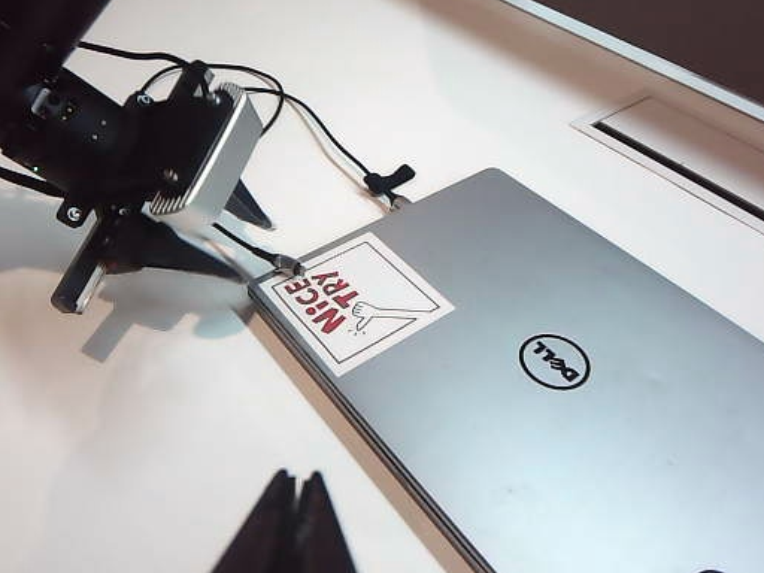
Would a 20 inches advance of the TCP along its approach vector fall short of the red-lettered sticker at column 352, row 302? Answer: no
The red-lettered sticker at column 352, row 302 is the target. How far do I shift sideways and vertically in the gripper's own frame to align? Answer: left 0.2 inches and down 6.9 inches
